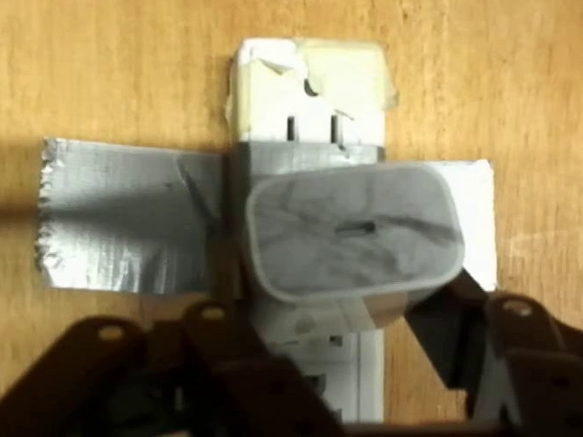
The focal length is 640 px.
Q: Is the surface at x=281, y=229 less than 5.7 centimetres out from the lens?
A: no
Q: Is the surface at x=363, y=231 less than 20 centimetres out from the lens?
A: yes
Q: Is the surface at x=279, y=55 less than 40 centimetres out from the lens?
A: yes
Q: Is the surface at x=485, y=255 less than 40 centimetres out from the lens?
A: yes
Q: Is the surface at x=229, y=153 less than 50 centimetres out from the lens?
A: yes
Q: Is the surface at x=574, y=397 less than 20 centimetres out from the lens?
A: yes
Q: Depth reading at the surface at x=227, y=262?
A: 14.8 centimetres
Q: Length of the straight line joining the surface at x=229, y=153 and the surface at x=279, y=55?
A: 3.9 centimetres
